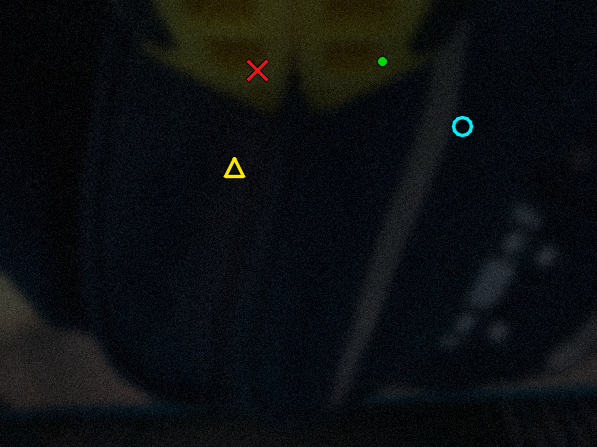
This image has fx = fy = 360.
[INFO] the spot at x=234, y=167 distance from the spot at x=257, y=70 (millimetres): 24
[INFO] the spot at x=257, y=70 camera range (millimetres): 69
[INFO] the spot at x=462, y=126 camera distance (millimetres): 107
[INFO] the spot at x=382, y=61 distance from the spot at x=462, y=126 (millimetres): 52
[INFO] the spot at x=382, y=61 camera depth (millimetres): 67
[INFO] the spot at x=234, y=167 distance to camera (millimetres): 86
